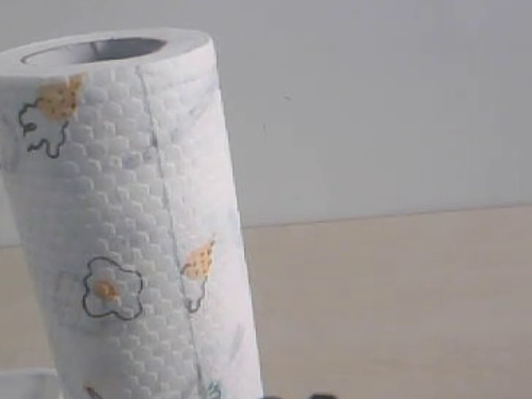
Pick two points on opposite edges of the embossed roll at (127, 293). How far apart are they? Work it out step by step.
Physical size ≈ 7.5 cm
Opposite edges: (44, 315), (244, 263)
Apparent size = √((244 - 44)² + (315 - 263)²) = 207 px
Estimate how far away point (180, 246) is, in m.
0.247
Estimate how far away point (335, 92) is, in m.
0.649
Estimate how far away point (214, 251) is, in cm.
25.8
